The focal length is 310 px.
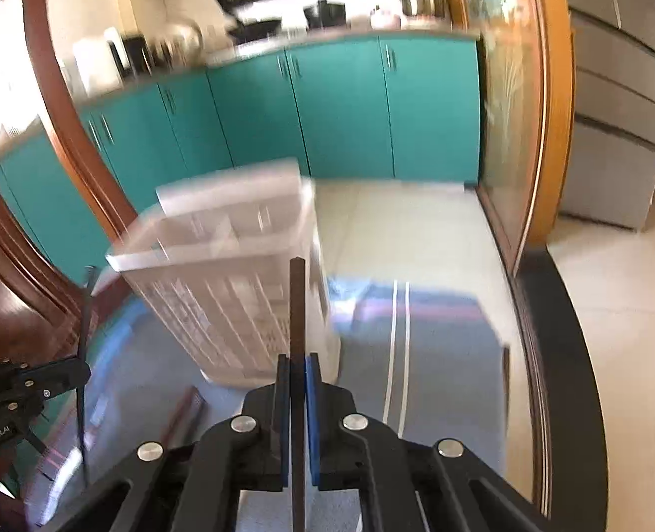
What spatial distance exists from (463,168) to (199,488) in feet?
5.00

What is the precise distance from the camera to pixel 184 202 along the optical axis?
8.59 inches

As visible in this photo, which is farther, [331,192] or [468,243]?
[331,192]

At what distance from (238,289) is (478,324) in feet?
0.72

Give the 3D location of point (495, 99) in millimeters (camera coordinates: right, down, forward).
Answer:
(669, -652, 937)

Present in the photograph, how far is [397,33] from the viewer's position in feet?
3.21

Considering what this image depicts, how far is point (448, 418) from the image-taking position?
0.638ft

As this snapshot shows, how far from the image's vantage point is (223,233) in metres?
0.23

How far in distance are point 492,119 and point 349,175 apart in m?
0.75

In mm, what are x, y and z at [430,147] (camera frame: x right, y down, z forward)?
(480, -547, 1289)

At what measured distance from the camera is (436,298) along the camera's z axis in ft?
1.02

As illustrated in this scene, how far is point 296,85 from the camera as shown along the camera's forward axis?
48.23 inches

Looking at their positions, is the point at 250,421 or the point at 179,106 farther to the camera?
the point at 179,106

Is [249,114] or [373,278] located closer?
[373,278]

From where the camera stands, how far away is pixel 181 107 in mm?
1103

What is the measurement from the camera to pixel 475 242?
1085 millimetres

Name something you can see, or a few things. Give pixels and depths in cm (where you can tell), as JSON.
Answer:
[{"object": "dark brown chopstick", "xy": [297, 307]}, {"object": "tiled floor", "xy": [408, 222], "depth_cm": 122.9}]

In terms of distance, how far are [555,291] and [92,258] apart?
1.52 meters
